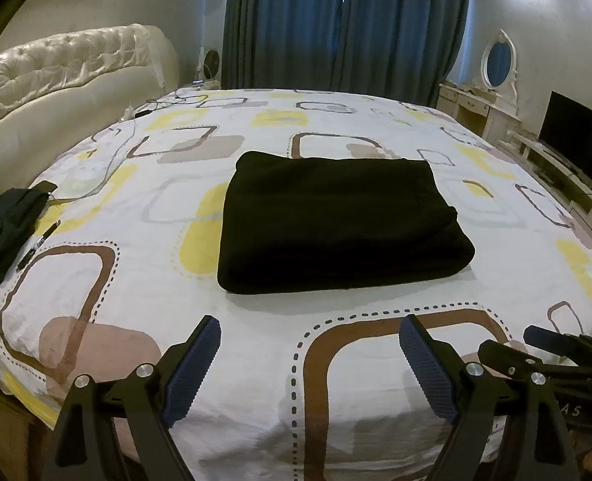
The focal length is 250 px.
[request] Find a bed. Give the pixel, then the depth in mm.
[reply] (391,386), 176 mm
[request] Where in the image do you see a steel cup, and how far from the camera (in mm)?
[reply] can't see any steel cup
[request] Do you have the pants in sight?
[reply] yes
